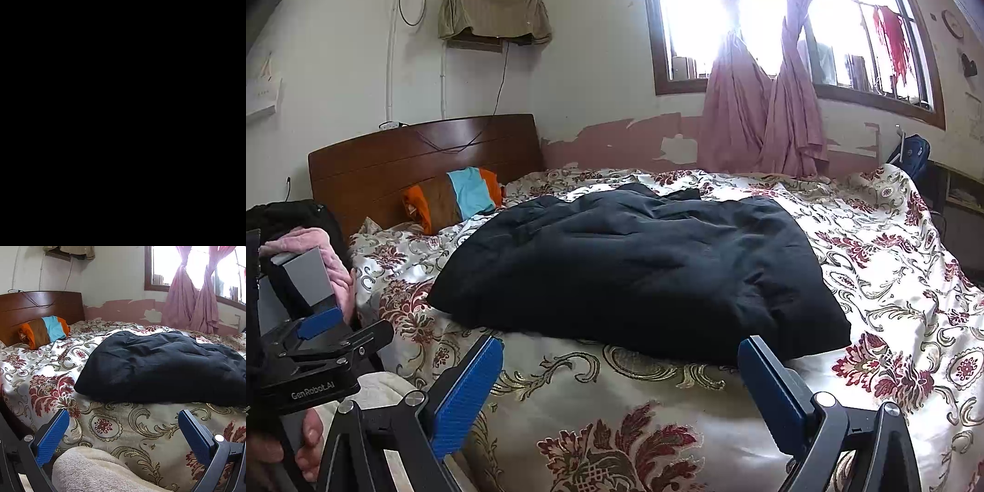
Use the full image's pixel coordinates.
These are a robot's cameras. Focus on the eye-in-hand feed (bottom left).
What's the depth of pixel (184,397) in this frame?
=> Estimated at 25.7 centimetres.
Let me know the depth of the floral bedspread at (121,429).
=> It's roughly 24.6 centimetres from the lens.
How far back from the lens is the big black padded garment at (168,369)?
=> The depth is 26.3 centimetres.
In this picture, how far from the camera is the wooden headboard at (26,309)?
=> Roughly 84.3 centimetres.
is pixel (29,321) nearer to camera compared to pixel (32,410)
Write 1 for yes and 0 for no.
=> 0
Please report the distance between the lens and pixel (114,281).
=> It's roughly 142.9 centimetres from the lens.
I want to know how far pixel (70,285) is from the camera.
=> The camera is 140.0 centimetres from pixel (70,285).
